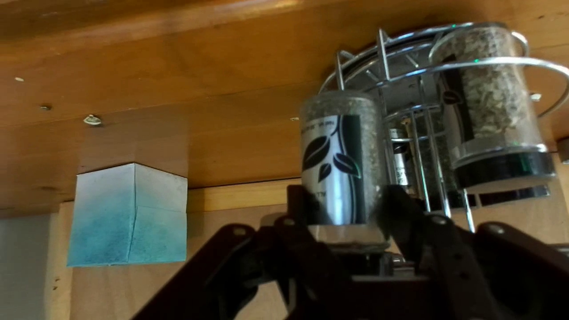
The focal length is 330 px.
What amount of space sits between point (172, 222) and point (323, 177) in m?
0.39

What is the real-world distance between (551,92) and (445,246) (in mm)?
296

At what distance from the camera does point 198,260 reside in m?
0.10

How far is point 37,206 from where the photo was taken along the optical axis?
2.087ft

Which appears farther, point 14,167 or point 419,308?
point 14,167

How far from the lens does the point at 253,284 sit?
0.392ft

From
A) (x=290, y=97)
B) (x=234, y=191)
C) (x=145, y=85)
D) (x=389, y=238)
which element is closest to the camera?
(x=389, y=238)

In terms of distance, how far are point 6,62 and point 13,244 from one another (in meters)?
0.75

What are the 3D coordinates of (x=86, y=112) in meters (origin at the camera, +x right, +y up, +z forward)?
(-0.171, 0.043, 0.279)

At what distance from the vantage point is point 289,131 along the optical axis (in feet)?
1.16

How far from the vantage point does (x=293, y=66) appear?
0.763ft

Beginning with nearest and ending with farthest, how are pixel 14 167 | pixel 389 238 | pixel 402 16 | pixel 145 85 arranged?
pixel 389 238 → pixel 402 16 → pixel 145 85 → pixel 14 167

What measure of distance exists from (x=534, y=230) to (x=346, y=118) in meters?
0.48

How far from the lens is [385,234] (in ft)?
0.48

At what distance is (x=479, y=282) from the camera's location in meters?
0.09

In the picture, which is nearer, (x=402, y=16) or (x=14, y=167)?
(x=402, y=16)

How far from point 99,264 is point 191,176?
16.8 centimetres

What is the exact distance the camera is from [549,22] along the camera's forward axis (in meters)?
0.21

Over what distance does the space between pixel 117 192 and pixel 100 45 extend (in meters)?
0.27

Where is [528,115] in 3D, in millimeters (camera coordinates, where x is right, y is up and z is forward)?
(120, 23, 162)

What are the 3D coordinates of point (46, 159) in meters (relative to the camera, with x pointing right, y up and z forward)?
(-0.286, 0.003, 0.389)

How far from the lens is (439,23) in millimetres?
199

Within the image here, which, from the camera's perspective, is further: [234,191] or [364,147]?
[234,191]
